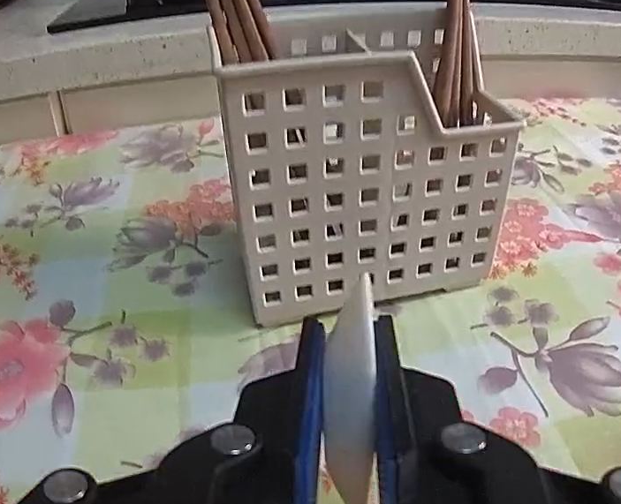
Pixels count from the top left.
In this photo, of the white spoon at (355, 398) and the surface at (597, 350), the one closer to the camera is the white spoon at (355, 398).
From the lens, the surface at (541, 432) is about 0.234 meters away.
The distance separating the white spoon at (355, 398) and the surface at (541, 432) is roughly 0.174 meters.
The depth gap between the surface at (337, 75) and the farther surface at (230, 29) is 0.046 meters.
